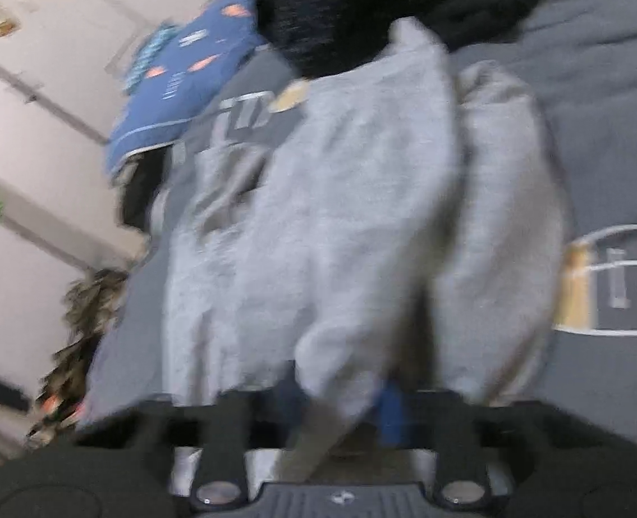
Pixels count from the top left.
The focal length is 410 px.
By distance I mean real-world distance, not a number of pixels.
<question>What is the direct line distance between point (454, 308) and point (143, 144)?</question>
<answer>About 751 mm</answer>
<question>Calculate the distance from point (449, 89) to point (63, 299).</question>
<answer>About 2108 mm</answer>
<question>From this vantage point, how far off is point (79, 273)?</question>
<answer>About 1874 mm</answer>
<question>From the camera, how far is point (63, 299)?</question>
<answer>About 1792 mm</answer>
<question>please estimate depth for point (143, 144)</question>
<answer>About 744 mm</answer>
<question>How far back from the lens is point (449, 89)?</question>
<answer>About 184 mm</answer>
